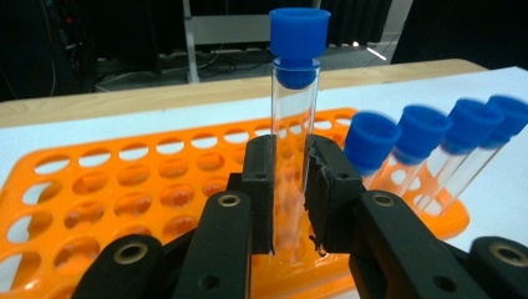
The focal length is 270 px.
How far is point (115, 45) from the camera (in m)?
1.583
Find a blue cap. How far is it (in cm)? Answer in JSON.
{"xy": [375, 132], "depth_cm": 9.0}
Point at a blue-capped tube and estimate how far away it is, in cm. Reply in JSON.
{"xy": [299, 24], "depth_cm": 6.0}
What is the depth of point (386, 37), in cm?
249.7
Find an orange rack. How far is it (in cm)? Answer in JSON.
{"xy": [89, 193], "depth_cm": 15.6}
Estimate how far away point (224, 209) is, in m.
0.067
